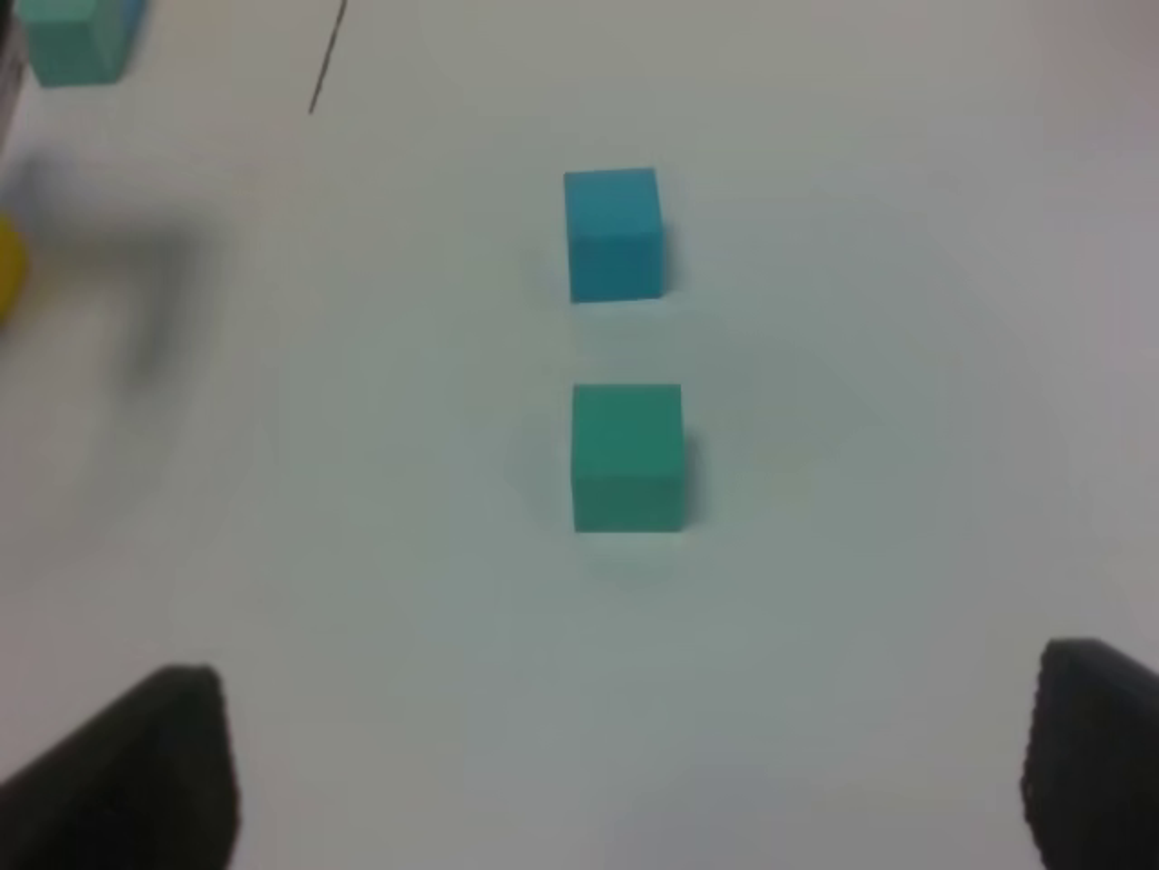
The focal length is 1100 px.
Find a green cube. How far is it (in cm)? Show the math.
Pixel: (629, 455)
Endpoints: (628, 385), (628, 531)
Apparent span = 531 - 385 = 146 px
Physical span ≈ 5.4 cm
Distance = focal length × physical span / apparent span = 1100 × 5.4 / 146 = 40.7 cm
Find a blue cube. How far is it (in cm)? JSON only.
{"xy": [614, 232], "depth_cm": 45.6}
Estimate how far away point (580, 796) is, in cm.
35.2
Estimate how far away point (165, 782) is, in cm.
10.3
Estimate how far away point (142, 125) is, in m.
0.566
